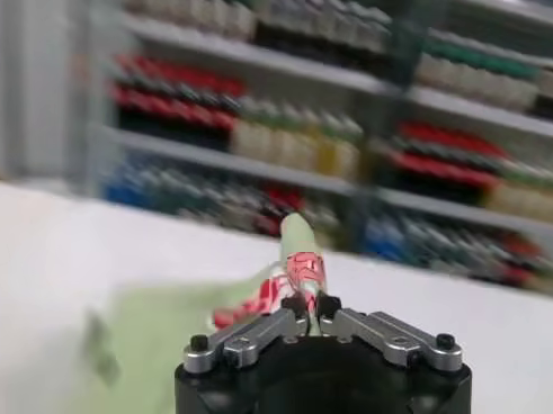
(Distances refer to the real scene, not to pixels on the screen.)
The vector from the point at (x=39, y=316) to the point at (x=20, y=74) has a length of 189.0 centimeters.
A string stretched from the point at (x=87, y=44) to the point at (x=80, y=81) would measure 11.6 centimeters.
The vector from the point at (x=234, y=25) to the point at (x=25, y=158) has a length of 144.3 centimeters.
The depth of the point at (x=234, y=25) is 119.6 centimeters.
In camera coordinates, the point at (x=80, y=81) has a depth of 114.2 centimeters.
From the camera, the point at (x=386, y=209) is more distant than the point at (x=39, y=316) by 123.2 centimeters.
